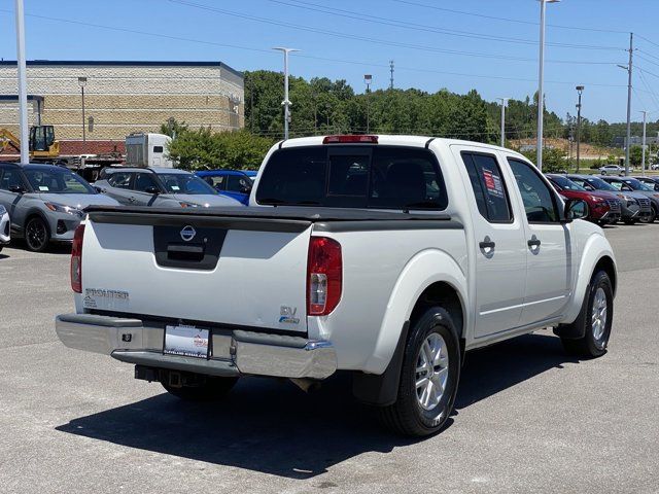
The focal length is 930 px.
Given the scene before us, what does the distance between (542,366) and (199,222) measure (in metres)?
4.21

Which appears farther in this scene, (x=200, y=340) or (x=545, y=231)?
(x=545, y=231)

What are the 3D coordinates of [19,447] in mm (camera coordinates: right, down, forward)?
(-1919, 1238, 5762)

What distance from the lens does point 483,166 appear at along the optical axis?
7.14m

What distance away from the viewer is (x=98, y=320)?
5773 mm

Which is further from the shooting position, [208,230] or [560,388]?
[560,388]

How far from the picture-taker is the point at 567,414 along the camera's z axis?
22.0 ft

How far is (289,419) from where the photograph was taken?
6.55 metres

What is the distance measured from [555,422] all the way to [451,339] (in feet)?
3.24

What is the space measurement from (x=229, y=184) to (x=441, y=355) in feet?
64.9

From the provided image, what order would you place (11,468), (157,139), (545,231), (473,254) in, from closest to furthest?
(11,468) → (473,254) → (545,231) → (157,139)

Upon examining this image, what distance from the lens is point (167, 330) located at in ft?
18.4

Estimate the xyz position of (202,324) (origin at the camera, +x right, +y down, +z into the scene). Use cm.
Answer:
(-75, 46, 548)

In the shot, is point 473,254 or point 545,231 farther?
point 545,231

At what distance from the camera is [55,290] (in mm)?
12906

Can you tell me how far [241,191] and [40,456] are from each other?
19897 mm

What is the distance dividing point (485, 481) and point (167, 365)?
1.96 metres

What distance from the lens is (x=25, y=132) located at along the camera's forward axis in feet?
92.1

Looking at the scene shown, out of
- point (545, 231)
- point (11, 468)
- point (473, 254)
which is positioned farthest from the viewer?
point (545, 231)

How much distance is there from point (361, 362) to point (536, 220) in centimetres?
294

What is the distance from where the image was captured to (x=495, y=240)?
22.6ft

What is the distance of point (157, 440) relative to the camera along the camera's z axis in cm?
595

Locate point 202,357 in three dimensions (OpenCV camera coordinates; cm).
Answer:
(-74, 65, 544)
